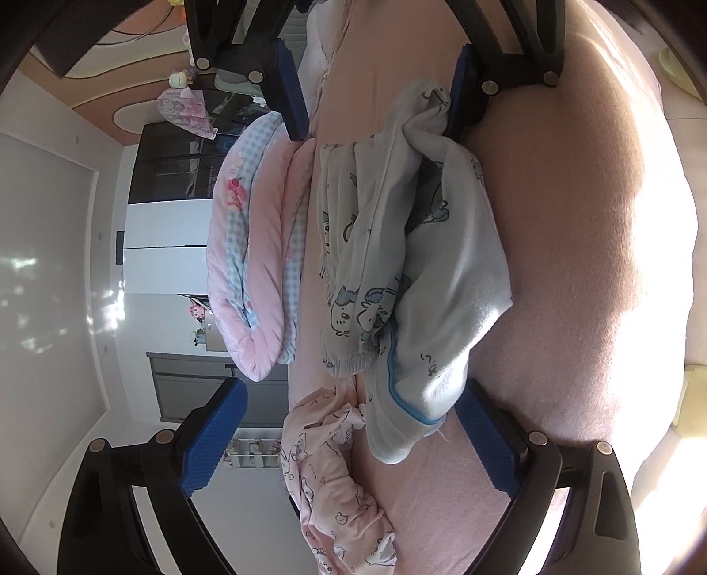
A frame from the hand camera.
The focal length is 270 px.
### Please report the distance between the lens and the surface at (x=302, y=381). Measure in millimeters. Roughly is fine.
Approx. 787 mm

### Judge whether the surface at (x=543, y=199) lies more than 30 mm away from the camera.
Yes

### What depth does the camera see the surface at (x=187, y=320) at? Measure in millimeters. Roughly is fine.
Approx. 2210 mm

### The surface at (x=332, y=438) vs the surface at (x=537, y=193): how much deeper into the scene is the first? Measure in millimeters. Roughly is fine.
Approx. 167 mm

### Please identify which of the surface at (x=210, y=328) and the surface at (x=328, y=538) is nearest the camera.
The surface at (x=328, y=538)

